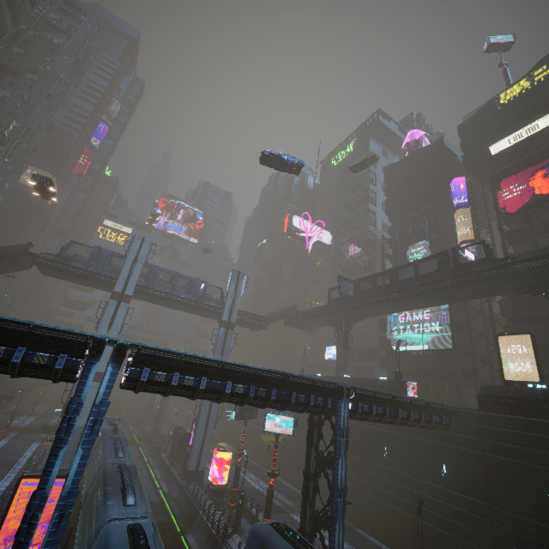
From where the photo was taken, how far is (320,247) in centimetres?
7006

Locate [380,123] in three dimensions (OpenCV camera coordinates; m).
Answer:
(28.22, -40.33, 73.12)

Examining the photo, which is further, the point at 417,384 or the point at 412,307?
the point at 417,384

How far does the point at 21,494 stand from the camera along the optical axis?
2319 cm

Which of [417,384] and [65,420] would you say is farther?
[417,384]

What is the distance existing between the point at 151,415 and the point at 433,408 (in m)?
74.4

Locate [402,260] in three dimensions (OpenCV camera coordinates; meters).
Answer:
(22.25, -2.46, 47.62)

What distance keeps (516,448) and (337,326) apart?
85.1ft

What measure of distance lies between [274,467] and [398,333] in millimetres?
28039

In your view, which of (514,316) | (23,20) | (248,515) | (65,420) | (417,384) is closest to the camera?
(65,420)

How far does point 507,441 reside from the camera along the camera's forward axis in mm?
19750

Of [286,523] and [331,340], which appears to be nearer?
[286,523]

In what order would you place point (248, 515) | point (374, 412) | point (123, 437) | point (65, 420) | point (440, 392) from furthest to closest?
point (440, 392) > point (123, 437) > point (248, 515) > point (374, 412) > point (65, 420)

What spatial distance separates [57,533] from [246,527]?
65.2 ft

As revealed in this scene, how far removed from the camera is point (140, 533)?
35.3ft

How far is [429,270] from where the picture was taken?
1560 inches

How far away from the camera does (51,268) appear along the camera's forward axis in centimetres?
3172

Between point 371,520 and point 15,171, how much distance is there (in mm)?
81664

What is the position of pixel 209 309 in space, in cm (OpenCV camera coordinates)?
(-944, 506, 4000)

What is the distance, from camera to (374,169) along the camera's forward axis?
231 feet

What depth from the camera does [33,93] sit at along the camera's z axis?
180ft

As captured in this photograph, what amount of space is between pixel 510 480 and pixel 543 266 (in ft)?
52.8

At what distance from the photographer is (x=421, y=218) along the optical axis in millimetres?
46656
